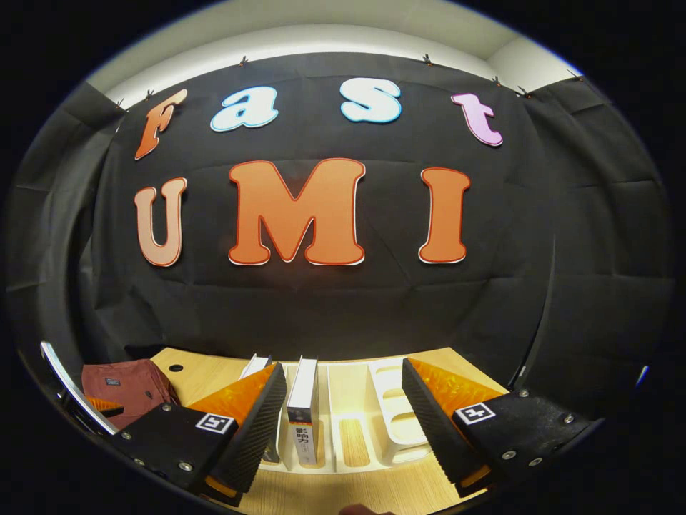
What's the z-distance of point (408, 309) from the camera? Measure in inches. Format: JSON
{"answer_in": 24.1}
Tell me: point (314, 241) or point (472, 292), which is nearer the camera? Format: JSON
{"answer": "point (314, 241)"}
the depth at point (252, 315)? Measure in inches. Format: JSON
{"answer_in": 22.4}
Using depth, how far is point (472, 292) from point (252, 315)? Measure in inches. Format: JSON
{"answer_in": 25.4}
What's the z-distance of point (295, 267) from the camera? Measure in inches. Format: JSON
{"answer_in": 21.4}
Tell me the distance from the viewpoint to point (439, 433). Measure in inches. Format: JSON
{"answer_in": 2.4}
